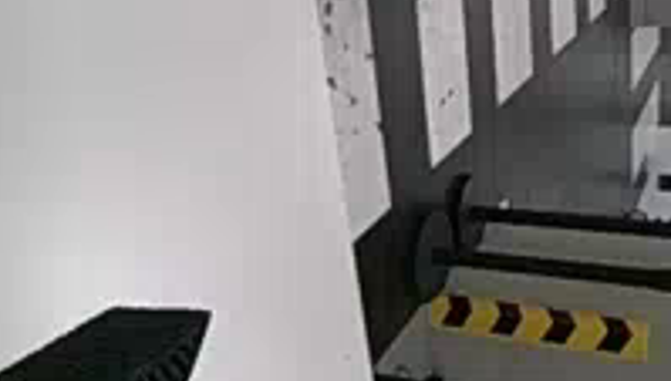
What's the distance from my viewpoint to the spot at <180, 190>?
0.5 m
What's the distance from my viewpoint to the spot at <362, 55>?
2.1 m
What's the distance from my viewpoint to the spot at <635, 372>?
2.4 m
What's the distance from my viewpoint to the spot at <389, 133>?
2.3 m
